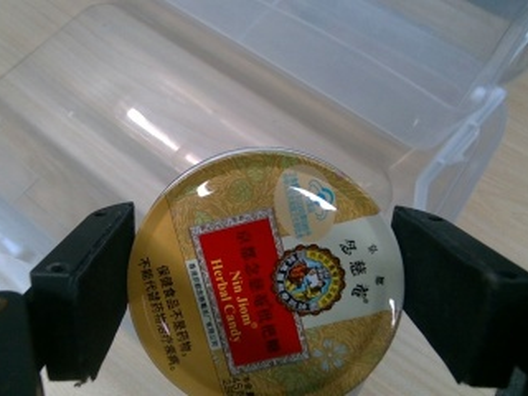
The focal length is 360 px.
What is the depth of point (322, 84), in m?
0.291
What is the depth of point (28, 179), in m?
0.261
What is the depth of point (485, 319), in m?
0.061
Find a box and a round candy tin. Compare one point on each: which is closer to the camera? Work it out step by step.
Box: pixel (65, 99), depth ≈ 28.6 cm
Round candy tin: pixel (266, 268), depth ≈ 7.5 cm
Compare the depths: 7.5 < 28.6
Closer to the camera: round candy tin
